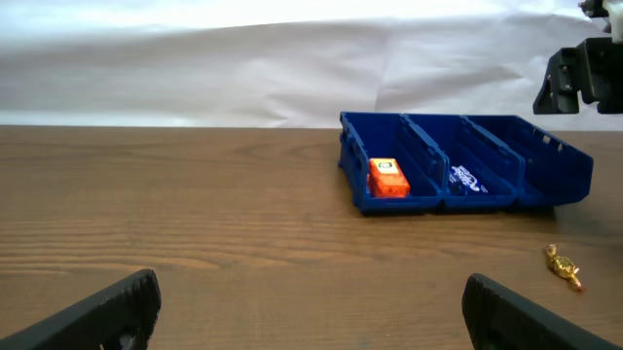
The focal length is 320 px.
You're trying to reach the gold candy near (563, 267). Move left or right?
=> That's right.
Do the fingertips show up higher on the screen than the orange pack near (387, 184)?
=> Nope.
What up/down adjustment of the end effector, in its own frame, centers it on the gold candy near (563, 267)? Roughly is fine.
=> The up/down move of the end effector in its own frame that lines it up with the gold candy near (563, 267) is 16 cm down.
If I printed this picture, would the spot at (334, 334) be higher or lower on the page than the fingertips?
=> In the picture, the spot at (334, 334) appears lower than the fingertips.
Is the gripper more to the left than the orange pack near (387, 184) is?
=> yep
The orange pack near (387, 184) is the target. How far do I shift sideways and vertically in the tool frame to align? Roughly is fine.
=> Shift 8 cm to the right and 11 cm down.
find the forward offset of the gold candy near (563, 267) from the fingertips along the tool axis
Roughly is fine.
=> Approx. 20 cm.
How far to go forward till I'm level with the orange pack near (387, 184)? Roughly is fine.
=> About 28 cm.
